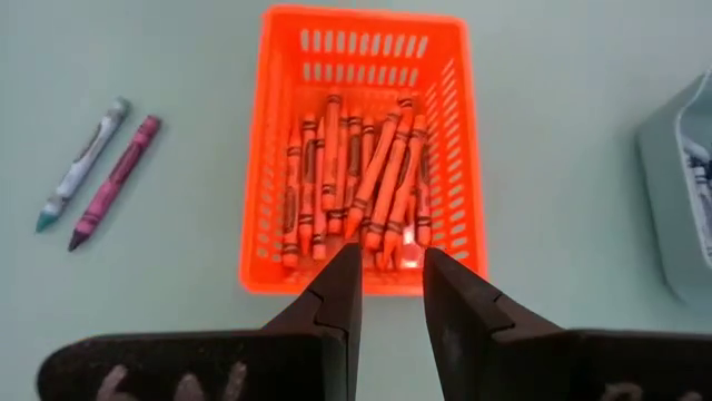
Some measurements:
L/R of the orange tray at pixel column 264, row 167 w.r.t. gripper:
left
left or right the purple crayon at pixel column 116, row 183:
left
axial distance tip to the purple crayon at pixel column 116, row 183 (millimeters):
110
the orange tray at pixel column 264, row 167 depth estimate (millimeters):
185
